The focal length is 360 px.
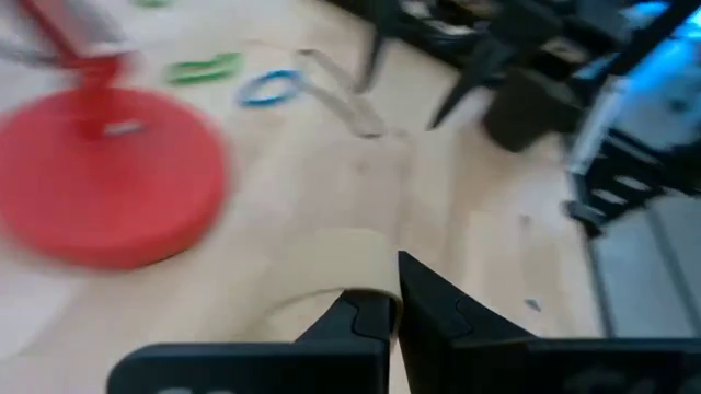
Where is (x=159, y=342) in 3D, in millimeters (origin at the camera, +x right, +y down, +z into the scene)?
(-114, 83, 207)

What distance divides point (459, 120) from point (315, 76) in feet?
0.660

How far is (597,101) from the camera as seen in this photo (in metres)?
0.512

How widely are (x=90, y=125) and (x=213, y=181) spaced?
0.270 feet

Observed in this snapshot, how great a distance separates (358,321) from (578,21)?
21.8 centimetres

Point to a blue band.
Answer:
[269,87]

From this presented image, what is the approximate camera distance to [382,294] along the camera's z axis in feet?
0.250

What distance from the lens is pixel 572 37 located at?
0.691 ft

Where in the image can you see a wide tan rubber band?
(328,268)

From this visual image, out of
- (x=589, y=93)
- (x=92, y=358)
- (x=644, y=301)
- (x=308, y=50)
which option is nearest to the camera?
(x=92, y=358)

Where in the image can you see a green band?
[205, 69]

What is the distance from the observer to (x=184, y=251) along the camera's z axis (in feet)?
0.795

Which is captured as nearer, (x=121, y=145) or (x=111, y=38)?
(x=111, y=38)

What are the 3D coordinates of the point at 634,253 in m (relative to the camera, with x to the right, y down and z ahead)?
(1.689, 0.313, 2.105)

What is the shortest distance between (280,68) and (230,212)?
0.205m

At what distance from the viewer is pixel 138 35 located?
1.138 feet

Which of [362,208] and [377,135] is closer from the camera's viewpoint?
[362,208]

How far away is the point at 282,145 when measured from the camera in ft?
1.097

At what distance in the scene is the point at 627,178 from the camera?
0.611m

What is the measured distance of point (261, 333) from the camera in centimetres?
23.0
